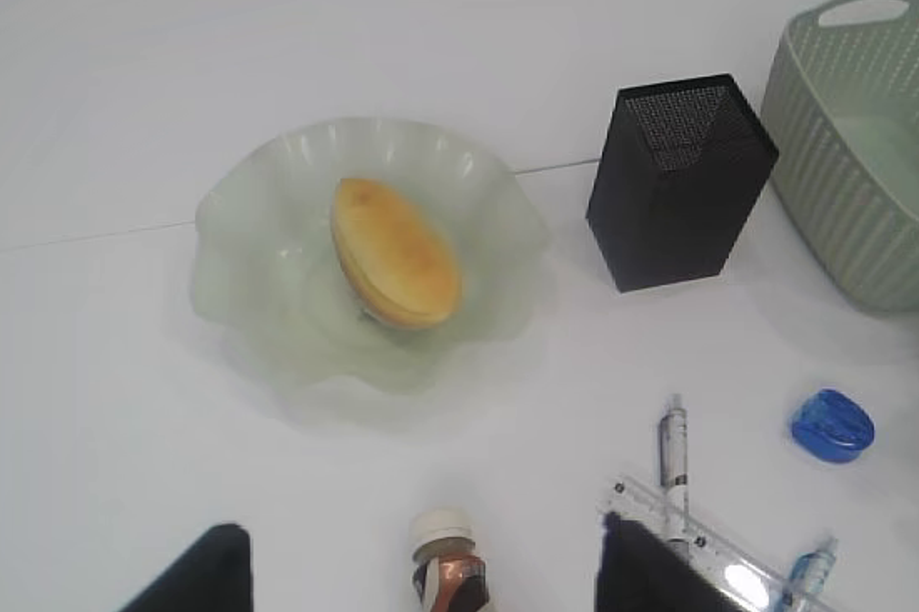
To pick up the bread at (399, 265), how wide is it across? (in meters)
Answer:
0.059 m
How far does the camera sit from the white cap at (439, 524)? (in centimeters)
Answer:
41.8 cm
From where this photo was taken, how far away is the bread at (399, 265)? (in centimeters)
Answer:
48.0 cm
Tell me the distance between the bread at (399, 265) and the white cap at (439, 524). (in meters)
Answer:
0.154 m
